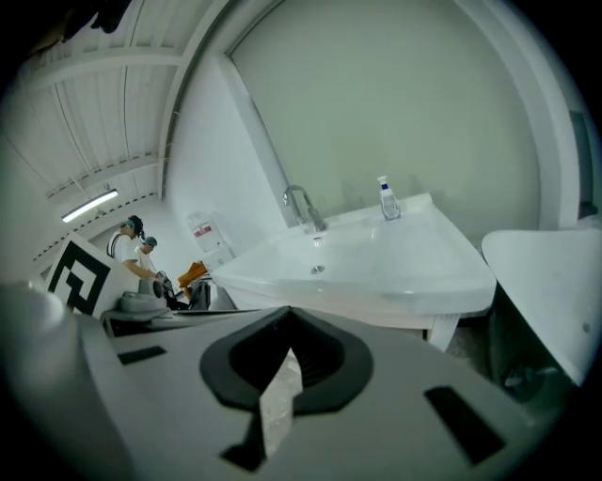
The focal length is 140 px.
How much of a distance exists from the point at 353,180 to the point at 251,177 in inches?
24.97

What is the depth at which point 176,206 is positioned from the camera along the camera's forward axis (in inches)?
86.71

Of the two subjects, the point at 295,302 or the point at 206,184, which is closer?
the point at 295,302

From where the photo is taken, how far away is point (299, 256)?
743mm

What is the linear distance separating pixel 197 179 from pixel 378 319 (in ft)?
6.150

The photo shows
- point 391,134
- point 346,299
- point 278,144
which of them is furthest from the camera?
point 278,144

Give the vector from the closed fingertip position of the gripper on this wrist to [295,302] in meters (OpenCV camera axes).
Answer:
(0.003, 0.091, 0.212)

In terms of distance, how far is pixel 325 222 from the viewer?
689 millimetres

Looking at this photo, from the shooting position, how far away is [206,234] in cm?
139.8

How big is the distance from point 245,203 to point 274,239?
1.285ft

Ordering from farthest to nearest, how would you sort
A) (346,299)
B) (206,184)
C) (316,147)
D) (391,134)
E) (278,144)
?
(206,184)
(278,144)
(316,147)
(391,134)
(346,299)

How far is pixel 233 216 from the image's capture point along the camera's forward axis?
46.87 inches

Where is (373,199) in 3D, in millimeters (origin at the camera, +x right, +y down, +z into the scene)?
(396, -216, 669)

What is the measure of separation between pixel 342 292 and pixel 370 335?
16.9cm

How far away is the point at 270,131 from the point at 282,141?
0.420 ft

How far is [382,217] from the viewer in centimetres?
51.5

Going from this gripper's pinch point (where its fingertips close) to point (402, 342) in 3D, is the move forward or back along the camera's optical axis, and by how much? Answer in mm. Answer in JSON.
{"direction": "back", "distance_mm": 55}

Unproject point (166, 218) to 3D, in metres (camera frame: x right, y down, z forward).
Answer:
(-3.180, -0.551, 2.689)

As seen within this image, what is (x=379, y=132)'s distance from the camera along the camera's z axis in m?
0.511

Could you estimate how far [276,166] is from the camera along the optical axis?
0.857 metres

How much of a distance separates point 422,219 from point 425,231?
103 mm

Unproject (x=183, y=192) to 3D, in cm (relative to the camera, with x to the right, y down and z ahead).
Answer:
(-165.7, -71.7, 168.9)

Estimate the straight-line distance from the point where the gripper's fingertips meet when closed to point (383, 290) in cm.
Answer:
15.6

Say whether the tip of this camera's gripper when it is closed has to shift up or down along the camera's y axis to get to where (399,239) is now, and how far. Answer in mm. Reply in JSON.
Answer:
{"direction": "up", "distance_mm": 58}

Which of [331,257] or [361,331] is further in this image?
[331,257]

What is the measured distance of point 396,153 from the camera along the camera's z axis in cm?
51.5
